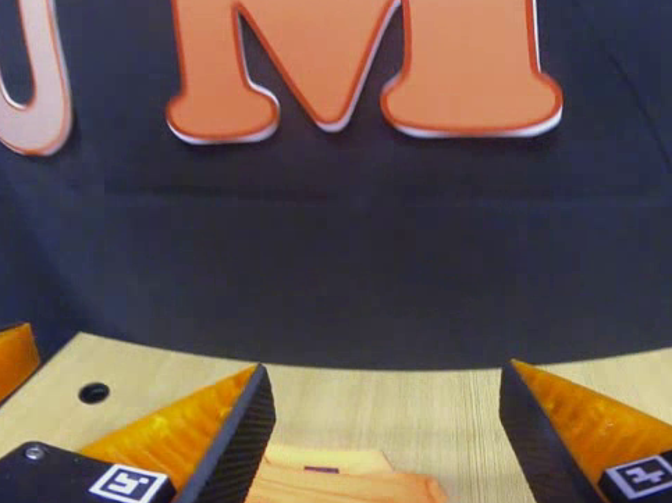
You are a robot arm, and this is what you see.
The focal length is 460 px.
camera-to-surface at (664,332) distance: 52 centimeters
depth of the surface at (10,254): 57 centimeters
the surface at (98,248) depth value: 54 centimeters
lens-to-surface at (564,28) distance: 28 centimeters
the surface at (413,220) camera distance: 44 centimeters
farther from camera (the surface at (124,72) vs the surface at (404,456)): the surface at (404,456)
